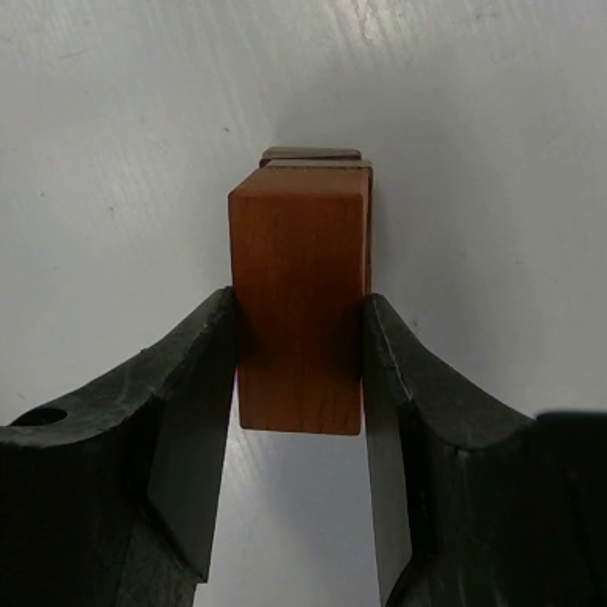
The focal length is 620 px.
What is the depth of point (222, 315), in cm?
12.5
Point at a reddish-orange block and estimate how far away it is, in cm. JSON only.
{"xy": [301, 297], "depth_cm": 13.8}
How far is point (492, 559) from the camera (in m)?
0.044
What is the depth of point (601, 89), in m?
0.193
